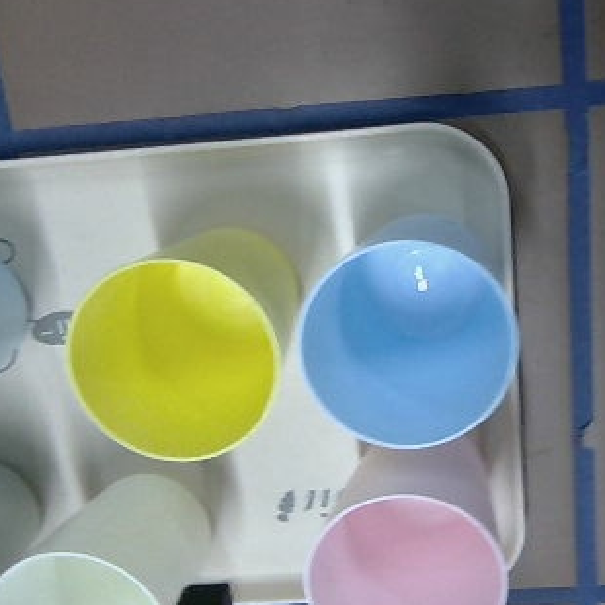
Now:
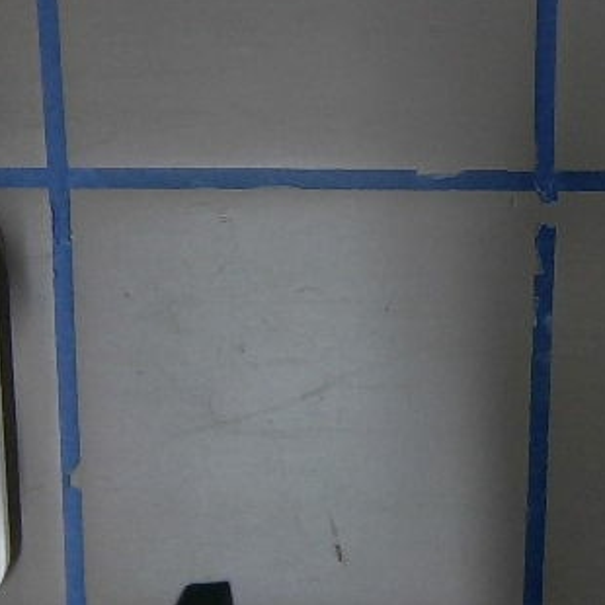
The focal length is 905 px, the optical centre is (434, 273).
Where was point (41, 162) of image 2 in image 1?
[558, 78]
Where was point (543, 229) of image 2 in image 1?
out of view
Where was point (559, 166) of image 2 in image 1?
out of view
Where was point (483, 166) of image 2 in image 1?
out of view
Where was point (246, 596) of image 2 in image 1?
out of view
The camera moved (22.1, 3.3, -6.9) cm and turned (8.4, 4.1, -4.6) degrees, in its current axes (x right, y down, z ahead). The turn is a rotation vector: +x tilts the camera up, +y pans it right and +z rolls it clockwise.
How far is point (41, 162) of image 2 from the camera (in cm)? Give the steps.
Same point in image 1: (558, 78)
Lens distortion: small
With the camera's turn undone = (558, 78) rotated by (-8.4, -4.1, 4.6) degrees = (500, 222)
Parallax in x = 500 - 41 = 459 px
Pixels from centre = 500 - 434 = 66 px
Depth = (focal length · move right - pixels from centre · move ahead) / parallax = (905 · 22.1 - 66 · (-6.9)) / 459 = (20000.5 - (-455.4)) / 459 = 20455.9 / 459 = 44.6 cm
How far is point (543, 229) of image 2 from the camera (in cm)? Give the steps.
Same point in image 1: out of view, so can't triangulate
Depth by eye ≈ 45.3 cm
